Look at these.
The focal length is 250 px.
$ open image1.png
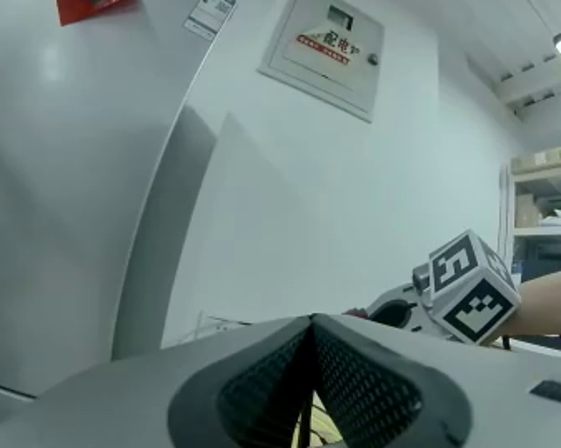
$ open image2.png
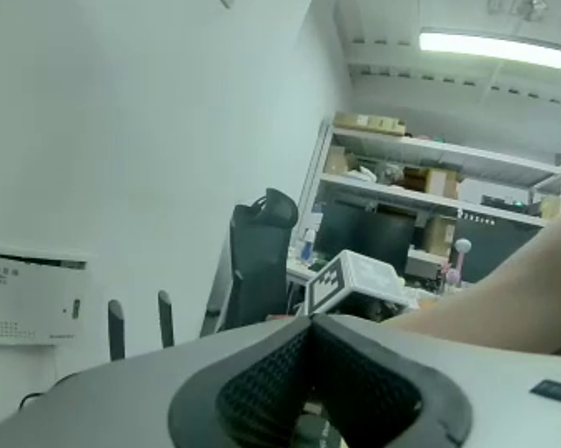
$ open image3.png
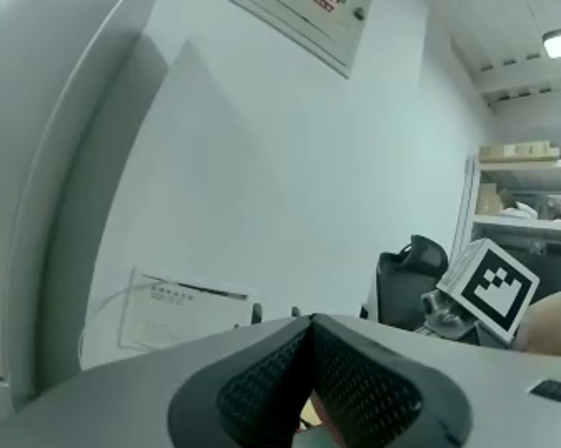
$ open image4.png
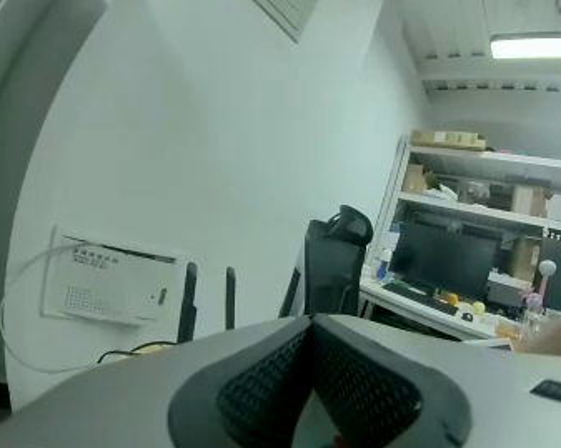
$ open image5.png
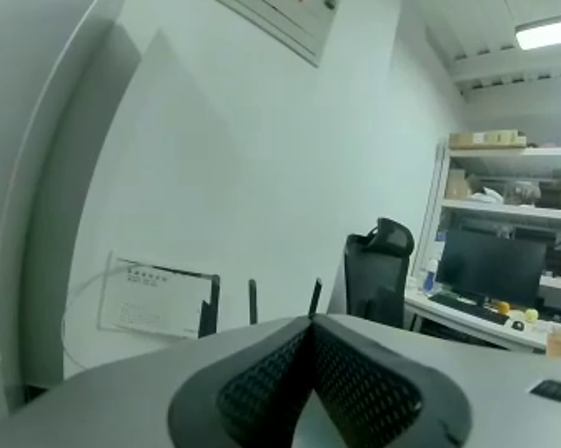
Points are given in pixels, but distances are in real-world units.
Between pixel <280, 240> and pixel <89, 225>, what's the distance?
Around 56.6 cm.
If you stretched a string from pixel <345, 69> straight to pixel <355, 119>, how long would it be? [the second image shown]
Around 82.3 cm.
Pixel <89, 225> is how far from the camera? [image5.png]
Around 56.5 cm.
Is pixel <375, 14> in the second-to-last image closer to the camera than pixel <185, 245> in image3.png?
Nope.
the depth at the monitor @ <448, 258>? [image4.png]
Around 134.2 cm.
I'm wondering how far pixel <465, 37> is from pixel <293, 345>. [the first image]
Around 245.3 cm.
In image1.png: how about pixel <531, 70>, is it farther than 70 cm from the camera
Yep.
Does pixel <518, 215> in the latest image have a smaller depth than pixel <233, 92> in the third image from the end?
Nope.
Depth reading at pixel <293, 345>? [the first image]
Around 9.6 cm.
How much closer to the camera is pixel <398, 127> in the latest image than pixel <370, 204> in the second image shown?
93.4 cm.
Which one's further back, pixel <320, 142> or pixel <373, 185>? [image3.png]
Pixel <373, 185>.
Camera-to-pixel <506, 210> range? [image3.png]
Around 138.8 cm.
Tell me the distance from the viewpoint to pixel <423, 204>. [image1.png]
Around 96.7 cm.
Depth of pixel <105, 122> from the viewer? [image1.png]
Around 34.7 cm.
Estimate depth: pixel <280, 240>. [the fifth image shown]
Around 86.6 cm.
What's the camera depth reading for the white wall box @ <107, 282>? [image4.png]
Around 56.5 cm.
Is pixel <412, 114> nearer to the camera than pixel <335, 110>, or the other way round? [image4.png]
Pixel <335, 110>.
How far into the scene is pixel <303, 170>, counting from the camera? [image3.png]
Around 75.6 cm.
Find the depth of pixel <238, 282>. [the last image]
Around 81.0 cm.
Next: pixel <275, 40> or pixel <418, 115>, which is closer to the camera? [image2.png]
Pixel <275, 40>.
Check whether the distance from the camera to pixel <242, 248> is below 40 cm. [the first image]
Nope.
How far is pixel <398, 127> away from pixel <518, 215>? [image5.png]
Around 111.5 cm.
